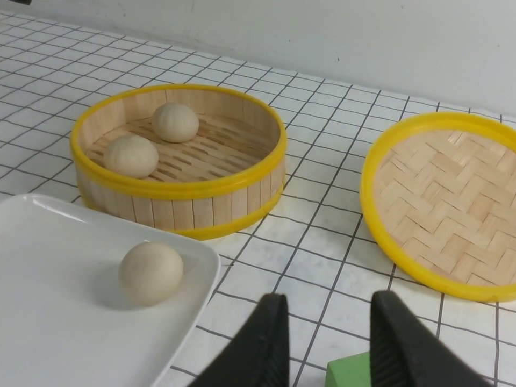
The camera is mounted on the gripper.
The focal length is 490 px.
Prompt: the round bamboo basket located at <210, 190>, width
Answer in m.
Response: About 0.20 m.

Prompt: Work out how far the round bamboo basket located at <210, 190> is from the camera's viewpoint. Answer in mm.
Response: The round bamboo basket located at <210, 190> sits about 447 mm away.

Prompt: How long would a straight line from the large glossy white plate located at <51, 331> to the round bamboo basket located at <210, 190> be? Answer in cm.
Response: I'd say 17 cm.

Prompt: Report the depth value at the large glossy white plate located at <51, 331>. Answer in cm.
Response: The depth is 38 cm.

